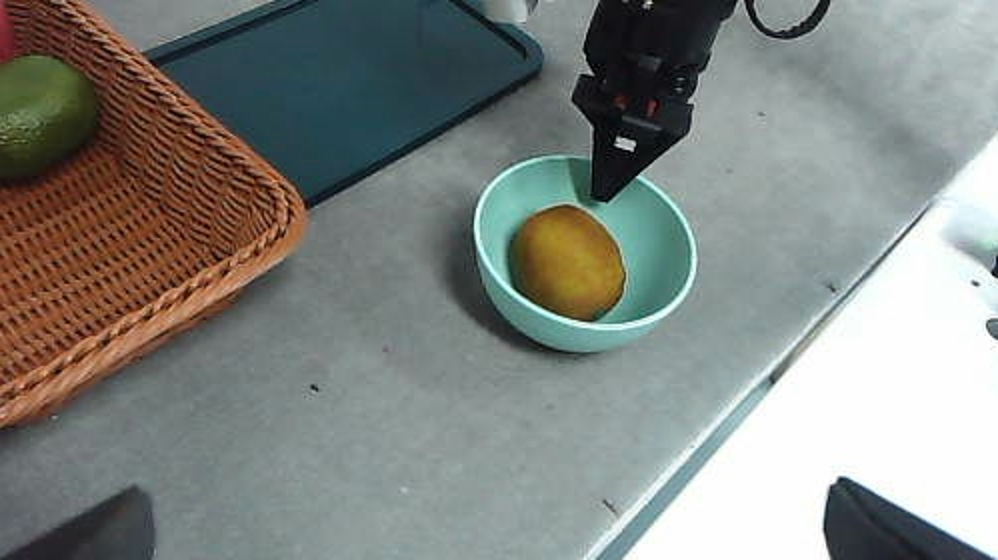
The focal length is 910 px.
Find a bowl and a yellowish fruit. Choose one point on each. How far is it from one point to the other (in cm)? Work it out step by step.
Bowl: at (659, 289), depth ≈ 49.2 cm
Yellowish fruit: at (567, 259), depth ≈ 48.3 cm
Difference across the image ≈ 5.3 cm
Depth difference = 49.2 - 48.3 = 0.9 cm
Straight-line distance = sqrt(difference across the image^2 + depth difference^2) = sqrt(5.3^2 + 0.9^2) = 5.4 cm
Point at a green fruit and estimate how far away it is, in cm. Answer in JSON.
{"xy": [21, 119], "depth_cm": 46.4}
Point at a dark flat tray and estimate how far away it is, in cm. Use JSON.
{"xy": [339, 67], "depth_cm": 61.6}
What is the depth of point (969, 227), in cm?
61.6
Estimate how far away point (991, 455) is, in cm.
49.8
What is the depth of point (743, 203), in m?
0.600
